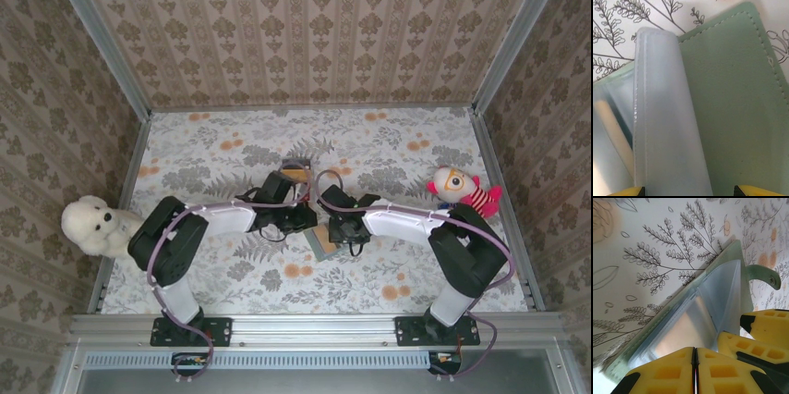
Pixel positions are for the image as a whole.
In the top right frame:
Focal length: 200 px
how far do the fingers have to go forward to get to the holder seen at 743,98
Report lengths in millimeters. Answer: 23 millimeters
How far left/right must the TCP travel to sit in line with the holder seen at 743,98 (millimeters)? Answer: right: 26 millimeters
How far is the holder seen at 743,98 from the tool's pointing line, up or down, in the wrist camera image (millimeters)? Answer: up: 39 millimeters
